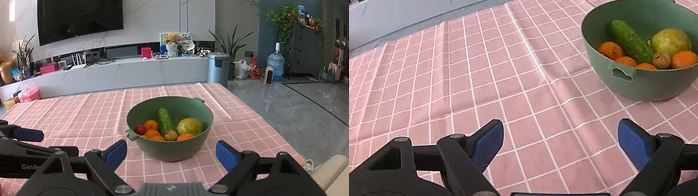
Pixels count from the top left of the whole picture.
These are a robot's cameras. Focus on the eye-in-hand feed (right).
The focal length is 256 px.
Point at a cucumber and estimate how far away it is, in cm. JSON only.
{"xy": [629, 41], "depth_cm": 37.4}
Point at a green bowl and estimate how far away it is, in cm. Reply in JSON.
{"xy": [648, 86], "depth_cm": 29.2}
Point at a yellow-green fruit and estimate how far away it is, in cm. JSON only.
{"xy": [672, 41], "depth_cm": 34.7}
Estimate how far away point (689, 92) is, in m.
0.338
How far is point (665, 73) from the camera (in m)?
0.268
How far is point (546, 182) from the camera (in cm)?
26.2
